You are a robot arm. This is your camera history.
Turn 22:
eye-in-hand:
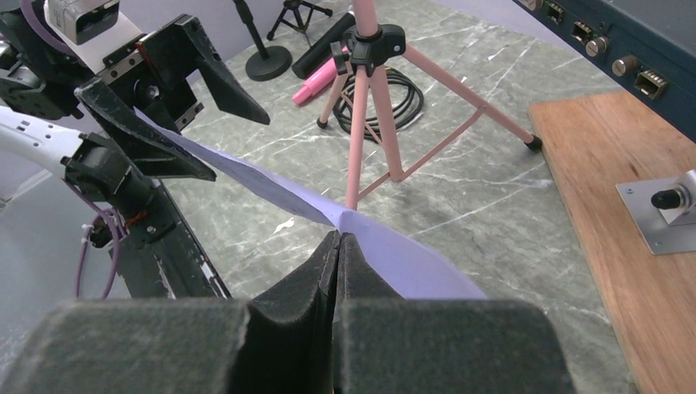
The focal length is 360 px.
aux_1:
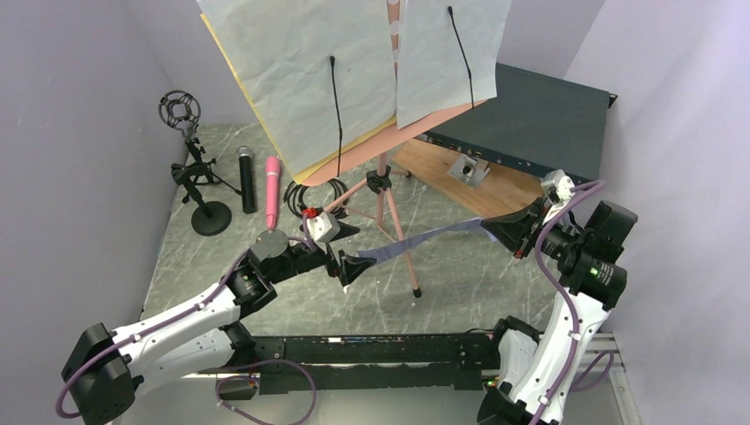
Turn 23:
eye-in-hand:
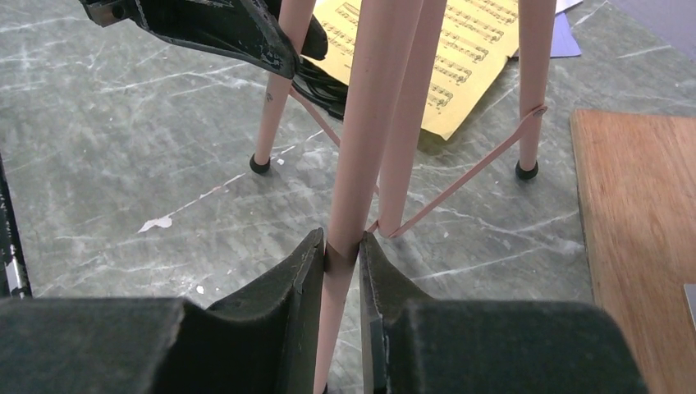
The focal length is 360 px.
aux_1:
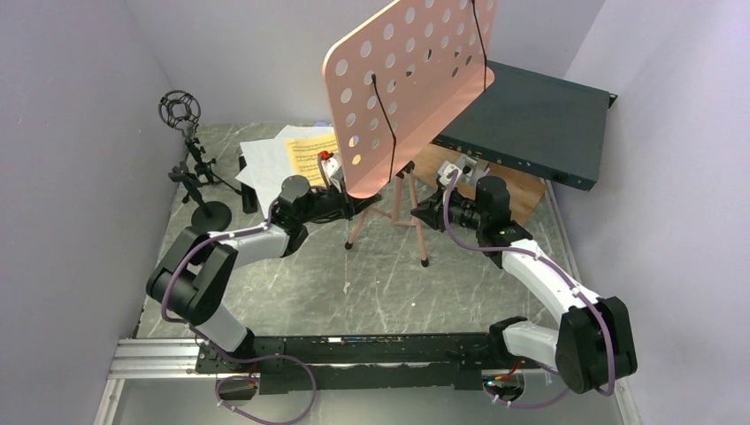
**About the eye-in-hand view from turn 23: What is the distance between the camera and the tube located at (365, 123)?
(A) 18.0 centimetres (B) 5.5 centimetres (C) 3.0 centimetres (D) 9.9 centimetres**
D

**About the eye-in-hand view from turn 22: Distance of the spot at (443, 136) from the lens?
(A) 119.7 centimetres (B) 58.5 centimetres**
B

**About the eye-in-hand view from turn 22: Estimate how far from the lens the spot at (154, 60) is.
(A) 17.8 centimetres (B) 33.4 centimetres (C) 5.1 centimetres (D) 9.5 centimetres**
B

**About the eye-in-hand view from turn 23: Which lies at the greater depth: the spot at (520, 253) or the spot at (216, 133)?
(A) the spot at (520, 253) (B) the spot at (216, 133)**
B

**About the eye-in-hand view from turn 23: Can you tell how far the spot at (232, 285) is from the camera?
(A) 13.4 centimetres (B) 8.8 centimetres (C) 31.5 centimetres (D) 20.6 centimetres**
C

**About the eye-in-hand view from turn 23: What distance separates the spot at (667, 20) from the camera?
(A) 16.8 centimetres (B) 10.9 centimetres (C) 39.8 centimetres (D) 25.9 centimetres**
C

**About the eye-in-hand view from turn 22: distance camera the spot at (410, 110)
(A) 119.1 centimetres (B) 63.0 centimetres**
B

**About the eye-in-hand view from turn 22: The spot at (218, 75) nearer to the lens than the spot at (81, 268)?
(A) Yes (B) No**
A

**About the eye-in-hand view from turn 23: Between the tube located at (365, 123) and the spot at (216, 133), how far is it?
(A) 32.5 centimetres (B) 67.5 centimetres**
A

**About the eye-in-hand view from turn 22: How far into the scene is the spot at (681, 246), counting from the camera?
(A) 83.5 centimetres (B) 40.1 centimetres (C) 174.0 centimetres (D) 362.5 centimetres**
B

